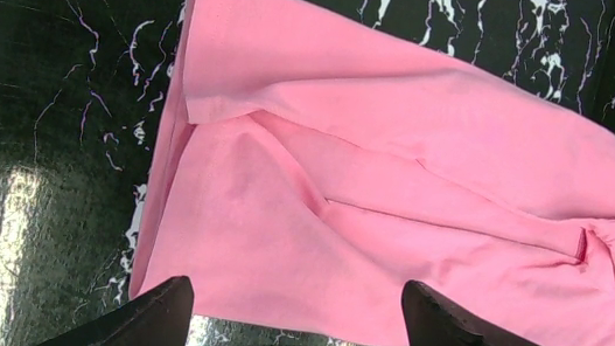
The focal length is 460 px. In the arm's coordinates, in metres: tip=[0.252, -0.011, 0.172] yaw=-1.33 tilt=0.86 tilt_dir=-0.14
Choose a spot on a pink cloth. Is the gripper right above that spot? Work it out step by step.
Pink cloth: at (339, 161)
Going straight down, the gripper lands at: (204, 241)
Offset right in the image ~ 0.098 m
Offset up in the image ~ 0.053 m
Image right, in the arm's axes = (cos(yaw), sin(yaw)) = (cos(-1.33), sin(-1.33)) = (0.238, -0.971)
Image up, in the arm's axes = (-sin(yaw), cos(yaw)) = (0.971, 0.238)
Move = offset right * image right + offset up * image up = 0.098 * (0.238, -0.971) + 0.053 * (0.971, 0.238) = (0.075, -0.083) m
Goal = tip + move = (0.252, -0.011) + (0.075, -0.083) = (0.327, -0.094) m
Length of the move = sqrt(0.075**2 + (-0.083)**2) = 0.112 m
Lined up (within 0.02 m)? 0.112 >= 0.02, so no
